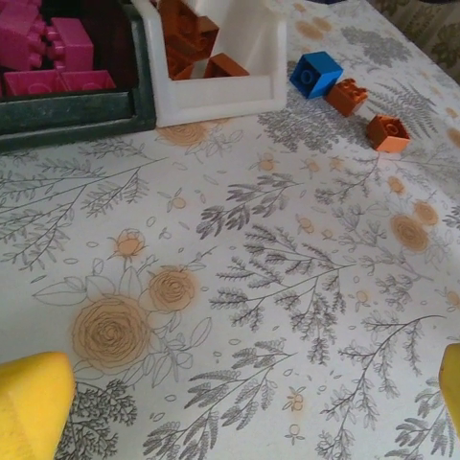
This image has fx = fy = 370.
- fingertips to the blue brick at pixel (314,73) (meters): 0.35
